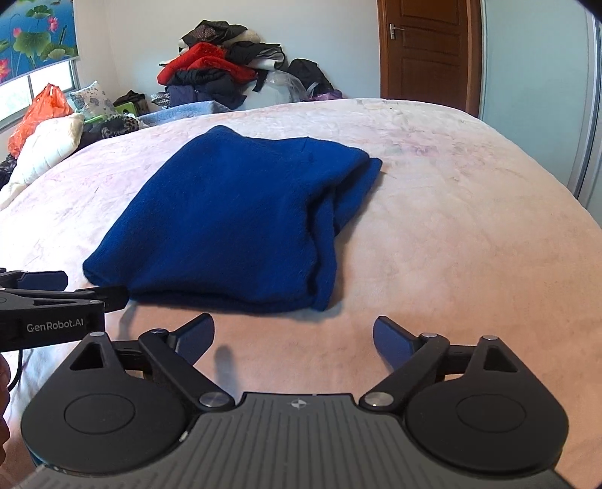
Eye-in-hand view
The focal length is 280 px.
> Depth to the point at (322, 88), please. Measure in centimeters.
189.8cm.
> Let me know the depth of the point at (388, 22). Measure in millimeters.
1628mm.
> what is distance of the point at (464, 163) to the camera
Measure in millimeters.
324mm.
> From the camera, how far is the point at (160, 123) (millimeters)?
932mm.
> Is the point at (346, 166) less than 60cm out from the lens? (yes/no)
Yes.
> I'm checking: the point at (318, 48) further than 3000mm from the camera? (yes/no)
No.
